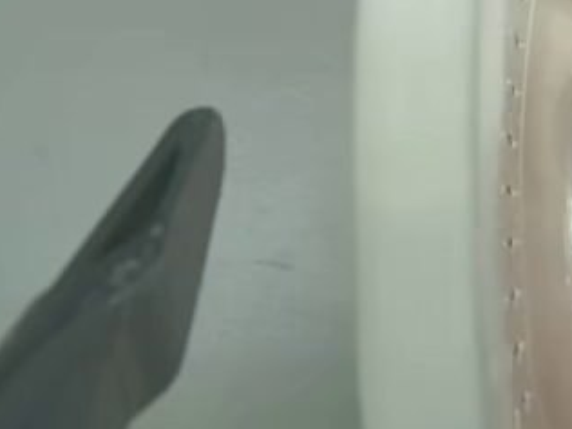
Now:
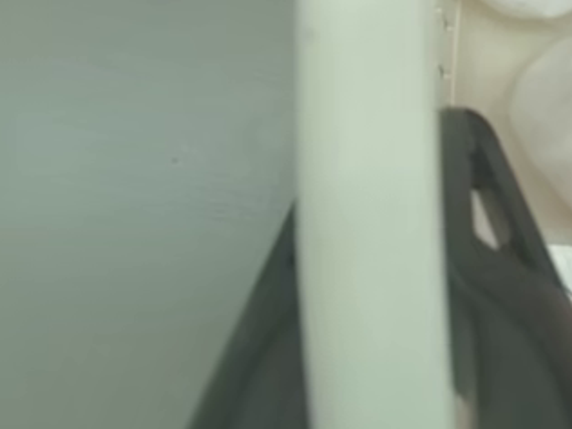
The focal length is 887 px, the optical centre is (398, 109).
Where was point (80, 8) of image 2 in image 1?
out of view
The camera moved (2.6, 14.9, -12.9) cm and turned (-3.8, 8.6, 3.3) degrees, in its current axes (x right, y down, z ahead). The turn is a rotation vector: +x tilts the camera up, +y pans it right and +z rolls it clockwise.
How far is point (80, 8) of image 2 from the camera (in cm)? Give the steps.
Same point in image 1: out of view, so can't triangulate
Estimated depth ≈ 35.4 cm
